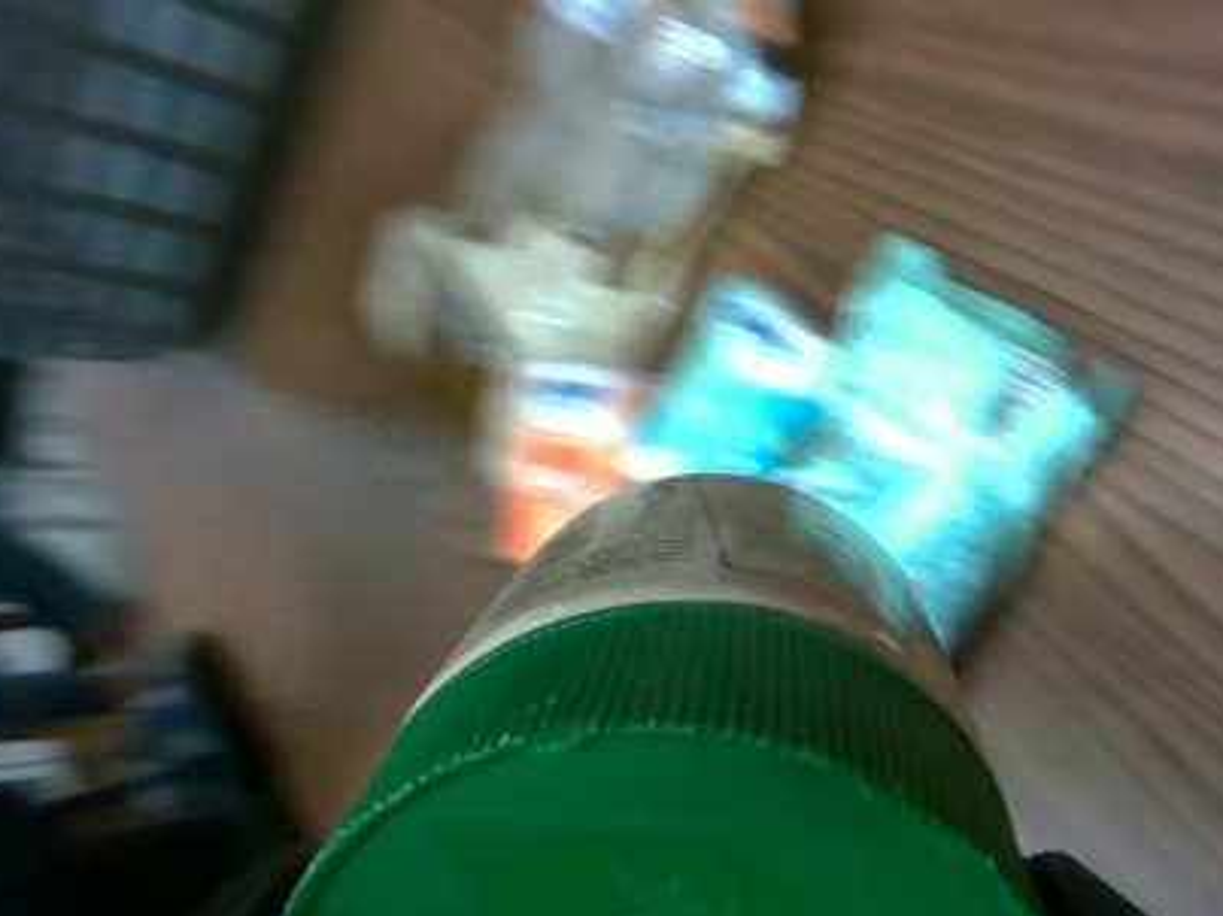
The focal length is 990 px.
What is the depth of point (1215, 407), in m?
0.23
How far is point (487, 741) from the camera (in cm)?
7.1
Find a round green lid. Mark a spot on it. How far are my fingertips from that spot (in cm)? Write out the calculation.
Where the fingertips would meet: pixel (696, 902), depth ≈ 9.5 cm
Round green lid: pixel (663, 884), depth ≈ 7.2 cm
Forward = object depth − fingertip depth = 7.2 − 9.5 = -2.3 cm
Right of the fingertips ≈ -0.2 cm
Down from the fingertips ≈ -1.0 cm
Distance = √(forward² + right² + down²) = √((-2.3)² + (-0.2)² + (-1.0)²) = 2.5 cm
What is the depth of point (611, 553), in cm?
10.5
